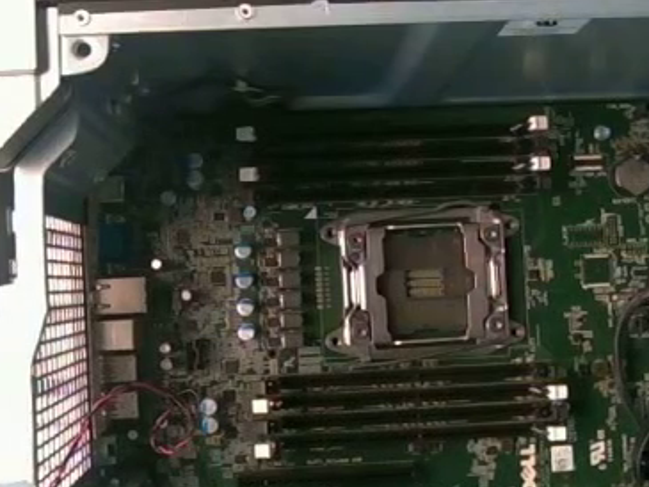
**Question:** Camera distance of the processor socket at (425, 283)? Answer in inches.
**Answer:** Measured from the camera, the processor socket at (425, 283) is 14.3 in away.

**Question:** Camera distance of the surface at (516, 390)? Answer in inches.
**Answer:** Measured from the camera, the surface at (516, 390) is 14.3 in away.

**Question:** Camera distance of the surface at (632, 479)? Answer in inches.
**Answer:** Measured from the camera, the surface at (632, 479) is 14.4 in away.

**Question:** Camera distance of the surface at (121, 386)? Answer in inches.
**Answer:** Measured from the camera, the surface at (121, 386) is 13.4 in away.

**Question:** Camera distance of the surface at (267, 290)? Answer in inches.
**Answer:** Measured from the camera, the surface at (267, 290) is 14.2 in away.

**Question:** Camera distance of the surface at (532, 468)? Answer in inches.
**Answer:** Measured from the camera, the surface at (532, 468) is 14.3 in away.

